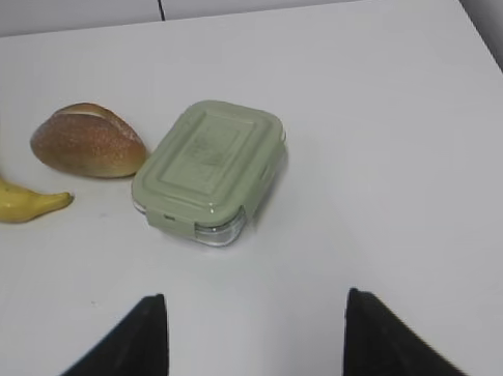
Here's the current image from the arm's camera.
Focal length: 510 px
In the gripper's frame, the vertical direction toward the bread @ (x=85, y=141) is down.
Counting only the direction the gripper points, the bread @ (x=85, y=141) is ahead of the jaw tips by 37.3 cm.
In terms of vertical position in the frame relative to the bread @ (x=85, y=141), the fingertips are further down.
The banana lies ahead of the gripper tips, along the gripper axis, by 34.6 cm.
